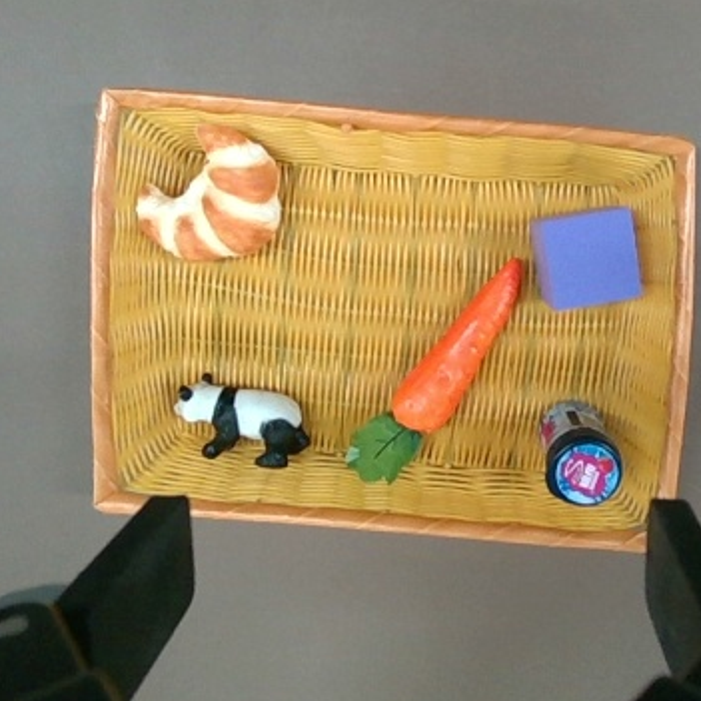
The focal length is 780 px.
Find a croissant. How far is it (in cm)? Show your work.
Pixel: (224, 214)
Edge pixels: (175, 253), (264, 148)
Size in pixels = √((264 − 175)² + (253 − 148)²) = 138 px
True size ≈ 9.5 cm
Distance = focal length × true size ÷ size in pixels = 780 × 9.5 ÷ 138 = 53.7 cm
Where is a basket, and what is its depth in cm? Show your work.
Pixel: (406, 204)
Edge pixels: (92, 298), (688, 343)
Size in pixels = √((688 − 92)² + (343 − 298)²) = 598 px
True size ≈ 39.8 cm
Distance = focal length × true size ÷ size in pixels = 780 × 39.8 ÷ 598 = 51.9 cm
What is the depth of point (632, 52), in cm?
56.9
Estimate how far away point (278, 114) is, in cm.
50.6
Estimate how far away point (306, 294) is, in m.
0.573
